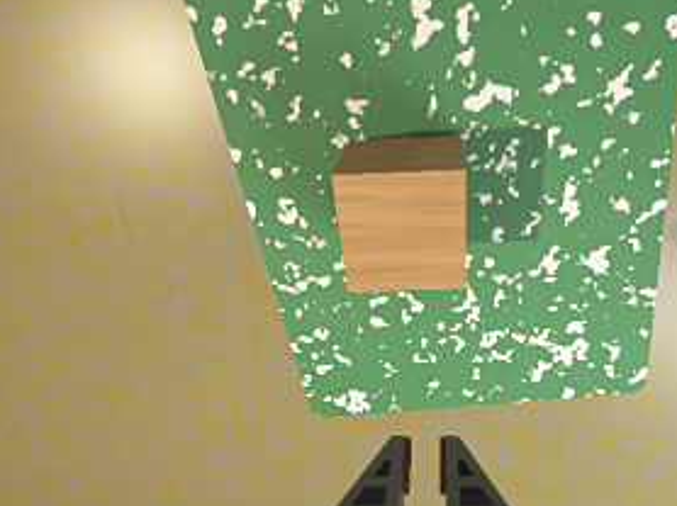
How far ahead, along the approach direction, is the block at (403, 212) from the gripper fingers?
10.6 cm

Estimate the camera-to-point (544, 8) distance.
24.4 cm

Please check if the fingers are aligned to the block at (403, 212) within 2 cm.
no

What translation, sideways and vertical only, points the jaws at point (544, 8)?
right 5.0 cm, then up 11.2 cm

